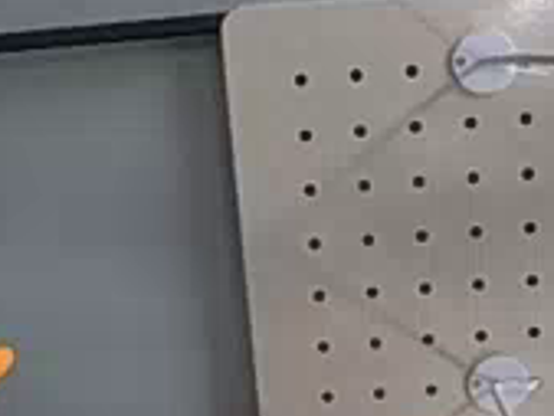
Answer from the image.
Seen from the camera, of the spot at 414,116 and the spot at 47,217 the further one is the spot at 47,217.
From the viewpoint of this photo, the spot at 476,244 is 37.4 cm away.
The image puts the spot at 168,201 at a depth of 41.9 cm.
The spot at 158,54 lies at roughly 40.7 cm from the camera.
